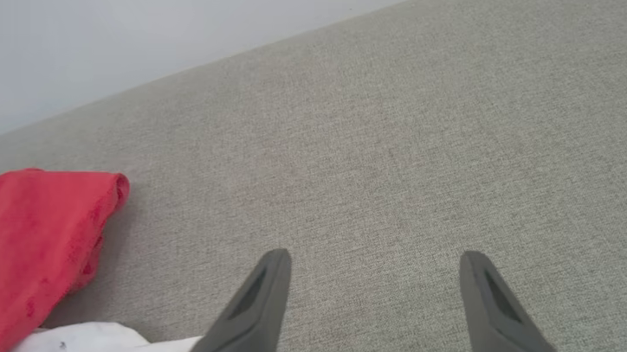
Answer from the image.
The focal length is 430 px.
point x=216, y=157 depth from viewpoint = 290 mm
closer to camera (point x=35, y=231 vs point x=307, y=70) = Point x=35, y=231
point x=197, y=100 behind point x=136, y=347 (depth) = 165 mm
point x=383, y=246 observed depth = 210 mm
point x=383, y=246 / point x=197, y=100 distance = 214 mm
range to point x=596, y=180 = 198 mm
